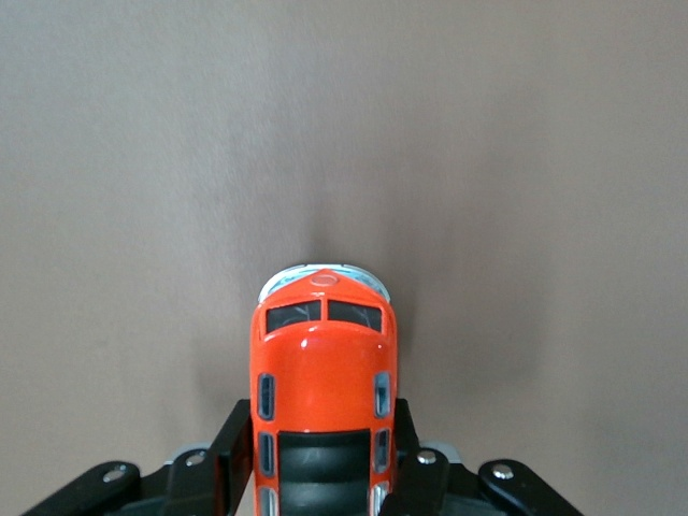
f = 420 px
[request] How far away from the viewer does the spot at (436, 329) sit, in mm?
[reply] Its depth is about 174 mm.
[request] Range to the spot at (14, 156), in mm?
[reply] 156 mm, roughly.
[request] Measure how far the spot at (347, 429) and the spot at (397, 74) are from each other. In mm, please.
[reply] Roughly 130 mm.
[request] Looking at this photo, what's the depth of the spot at (397, 74), in mm?
[reply] I'd say 161 mm.
[request] 90 mm — is the spot at (61, 424) closer than that to the camera? Yes or no?
[reply] no
[request] How far back from the lens is the spot at (239, 87), in mm?
[reply] Estimated at 158 mm.
